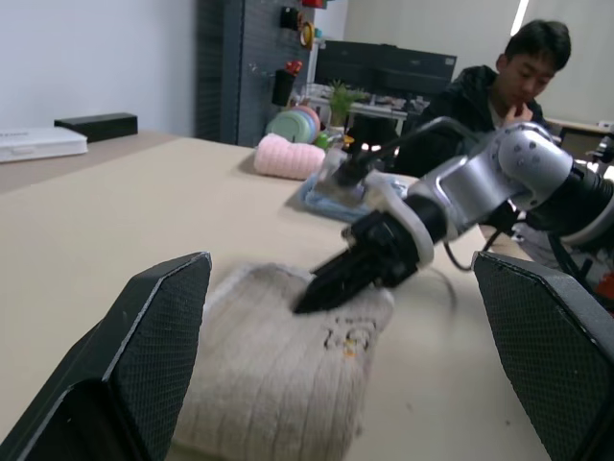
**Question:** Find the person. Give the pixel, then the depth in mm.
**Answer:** column 500, row 85, 1172 mm

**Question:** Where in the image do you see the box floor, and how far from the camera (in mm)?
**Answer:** Not in the image.

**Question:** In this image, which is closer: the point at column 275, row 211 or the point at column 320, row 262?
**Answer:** point at column 320, row 262

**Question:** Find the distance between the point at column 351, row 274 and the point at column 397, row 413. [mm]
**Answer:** 100

